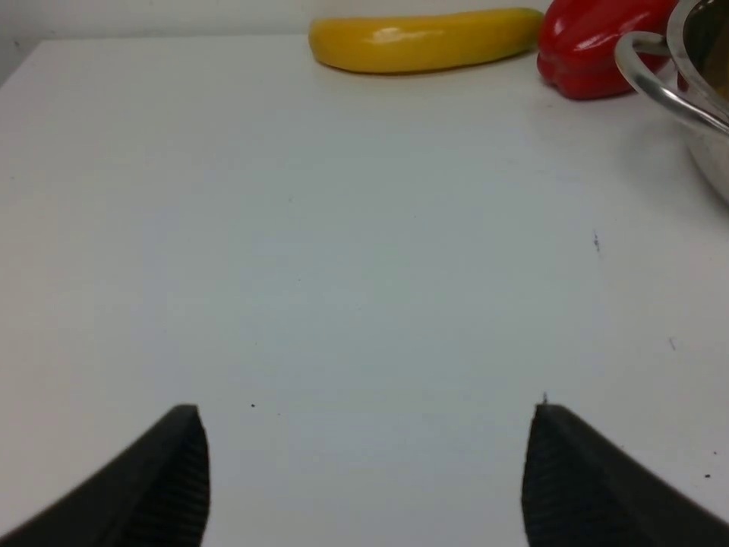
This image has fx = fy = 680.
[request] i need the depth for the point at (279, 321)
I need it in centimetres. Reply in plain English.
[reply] From the viewpoint of this photo, the point at (279, 321) is 31.0 cm away.
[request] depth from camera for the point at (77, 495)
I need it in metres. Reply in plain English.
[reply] The point at (77, 495) appears at a camera distance of 0.084 m.
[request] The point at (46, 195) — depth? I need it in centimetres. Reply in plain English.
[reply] In this image, the depth of the point at (46, 195) is roughly 37.9 cm.
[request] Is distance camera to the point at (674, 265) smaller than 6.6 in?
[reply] no
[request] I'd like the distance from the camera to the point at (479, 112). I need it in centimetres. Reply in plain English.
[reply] Relative to the camera, the point at (479, 112) sits at a depth of 44.1 cm.
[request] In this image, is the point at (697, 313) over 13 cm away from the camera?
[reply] yes
